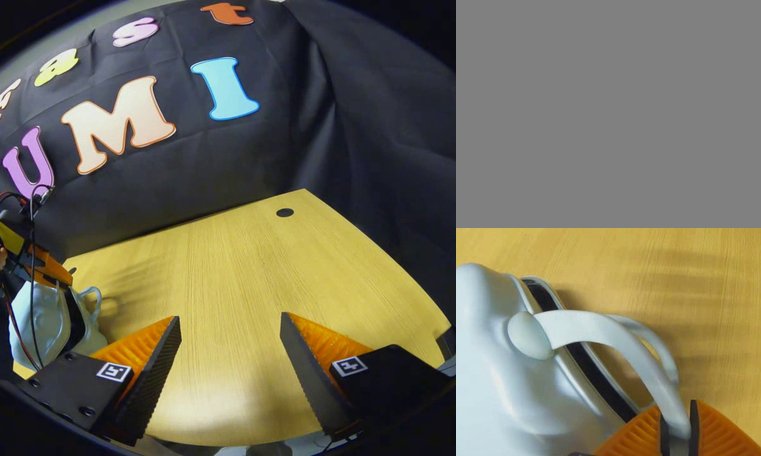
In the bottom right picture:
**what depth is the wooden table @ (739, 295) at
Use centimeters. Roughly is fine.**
30

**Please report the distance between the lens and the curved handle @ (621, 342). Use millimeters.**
122

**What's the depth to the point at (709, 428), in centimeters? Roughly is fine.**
10

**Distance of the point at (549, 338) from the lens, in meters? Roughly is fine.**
0.15

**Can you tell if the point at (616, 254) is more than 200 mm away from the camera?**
Yes.

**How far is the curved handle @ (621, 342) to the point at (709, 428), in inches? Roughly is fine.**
3

